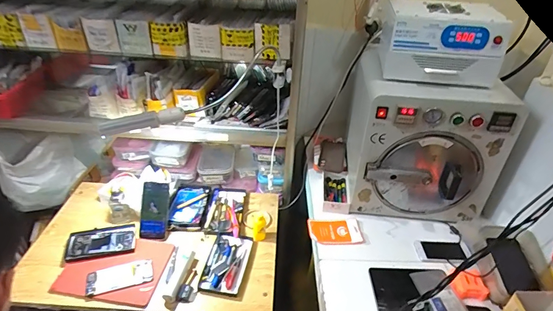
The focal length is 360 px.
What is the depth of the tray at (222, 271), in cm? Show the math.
Edge pixels: (234, 237), (216, 293)
True size parallel to the image plane ≈ 15.5 cm
Size in the image = √((234 - 216)² + (293 - 237)²) = 59 px
Depth = focal length × true size / size in the image = 360 × 15.5 / 59 = 94.6 cm
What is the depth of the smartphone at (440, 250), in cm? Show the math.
Edge pixels: (415, 250), (468, 252)
True size parallel to the image plane ≈ 13.6 cm
Size in the image = √((468 - 415)² + (252 - 250)²) = 53 px
Depth = focal length × true size / size in the image = 360 × 13.6 / 53 = 92.4 cm
